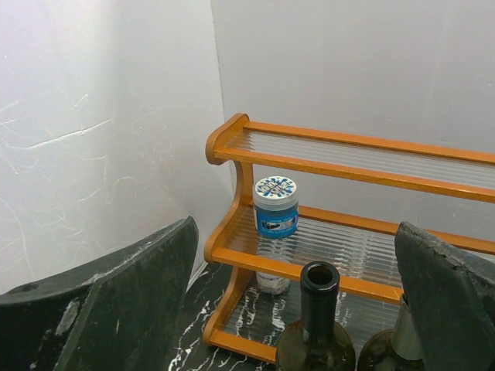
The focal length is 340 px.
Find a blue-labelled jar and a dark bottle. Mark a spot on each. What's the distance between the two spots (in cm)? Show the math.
Blue-labelled jar: pixel (274, 195), depth: about 44.9 cm
Dark bottle: pixel (315, 343), depth: about 27.3 cm
Gap across the image: about 12.7 cm
Depth gap = 44.9 - 27.3 = 17.6 cm
Straight-line distance = sqrt(gap across the image^2 + depth gap^2) = sqrt(12.7^2 + 17.6^2) = 21.7 cm
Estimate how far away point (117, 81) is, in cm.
41.3
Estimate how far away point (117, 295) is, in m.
0.086
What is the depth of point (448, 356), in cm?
9.7
